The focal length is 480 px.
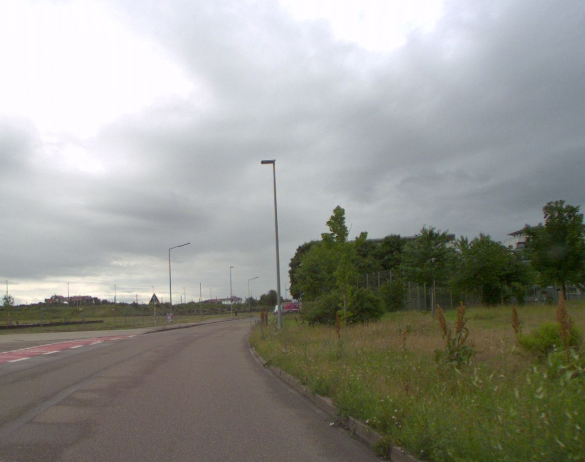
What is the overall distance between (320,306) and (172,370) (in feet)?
42.4

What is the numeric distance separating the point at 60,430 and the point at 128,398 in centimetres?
209

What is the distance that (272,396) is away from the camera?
25.7 feet

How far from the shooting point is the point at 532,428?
2864mm

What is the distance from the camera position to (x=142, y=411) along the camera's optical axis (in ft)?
20.9

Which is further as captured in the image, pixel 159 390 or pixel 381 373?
pixel 159 390

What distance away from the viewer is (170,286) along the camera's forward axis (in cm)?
5183

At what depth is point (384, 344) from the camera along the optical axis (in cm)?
1152

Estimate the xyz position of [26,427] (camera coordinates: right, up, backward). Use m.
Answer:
(-3.24, -2.36, -5.17)

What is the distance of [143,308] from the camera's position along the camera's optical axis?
50.3 metres

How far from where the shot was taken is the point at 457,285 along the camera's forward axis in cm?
6307

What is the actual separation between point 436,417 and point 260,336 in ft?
49.4

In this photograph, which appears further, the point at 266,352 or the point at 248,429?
the point at 266,352

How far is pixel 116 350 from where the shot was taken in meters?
16.7

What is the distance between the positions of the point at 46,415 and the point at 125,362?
6.95 m

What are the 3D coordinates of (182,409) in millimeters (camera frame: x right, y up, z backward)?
(-1554, -2525, -6601)

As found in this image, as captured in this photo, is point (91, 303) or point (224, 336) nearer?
point (224, 336)

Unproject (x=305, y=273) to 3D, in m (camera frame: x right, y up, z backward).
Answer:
(1.13, -4.67, -54.95)

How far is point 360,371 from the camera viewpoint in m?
7.76

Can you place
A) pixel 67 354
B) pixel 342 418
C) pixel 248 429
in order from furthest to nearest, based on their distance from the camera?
pixel 67 354
pixel 342 418
pixel 248 429

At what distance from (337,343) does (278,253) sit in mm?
11483

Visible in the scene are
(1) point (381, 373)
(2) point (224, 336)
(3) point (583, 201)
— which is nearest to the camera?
(1) point (381, 373)

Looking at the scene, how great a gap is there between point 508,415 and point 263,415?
393 cm
